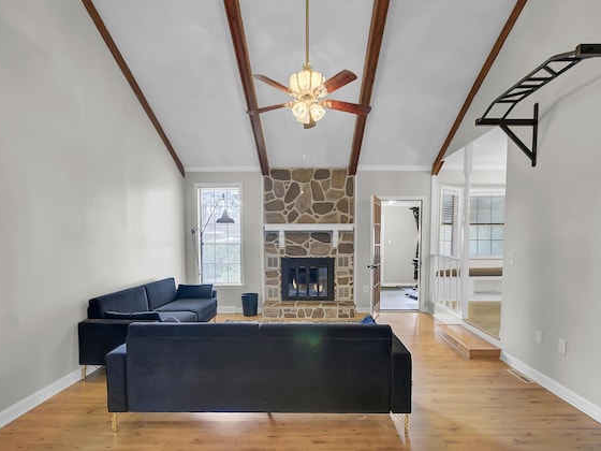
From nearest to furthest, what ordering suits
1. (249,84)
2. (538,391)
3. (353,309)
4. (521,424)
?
(521,424) → (538,391) → (249,84) → (353,309)

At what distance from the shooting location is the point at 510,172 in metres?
3.63

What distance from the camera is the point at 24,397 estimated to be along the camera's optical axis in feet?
9.08

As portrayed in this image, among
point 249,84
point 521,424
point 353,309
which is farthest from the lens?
point 353,309

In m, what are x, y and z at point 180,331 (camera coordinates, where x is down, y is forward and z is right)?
(0.83, 2.47, -0.94)

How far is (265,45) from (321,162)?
232 centimetres

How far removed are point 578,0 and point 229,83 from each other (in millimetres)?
3884

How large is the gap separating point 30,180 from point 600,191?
4.94m

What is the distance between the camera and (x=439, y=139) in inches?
204

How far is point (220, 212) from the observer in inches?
242

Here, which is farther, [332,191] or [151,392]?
[332,191]

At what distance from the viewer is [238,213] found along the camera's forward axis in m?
6.08

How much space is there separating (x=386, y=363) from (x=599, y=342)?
5.86 ft

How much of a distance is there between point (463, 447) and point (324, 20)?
4430 millimetres

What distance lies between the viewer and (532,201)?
10.7ft

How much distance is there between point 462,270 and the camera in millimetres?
4543

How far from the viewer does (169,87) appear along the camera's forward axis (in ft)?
14.8

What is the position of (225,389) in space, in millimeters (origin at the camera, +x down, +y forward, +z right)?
(1300, 2476, -587)

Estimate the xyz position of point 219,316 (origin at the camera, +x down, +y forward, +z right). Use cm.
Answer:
(169, 581, -150)

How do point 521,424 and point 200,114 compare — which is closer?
point 521,424

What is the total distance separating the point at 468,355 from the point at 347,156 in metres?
3.65

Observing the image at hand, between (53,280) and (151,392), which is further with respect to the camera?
(53,280)

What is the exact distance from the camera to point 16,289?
8.97ft
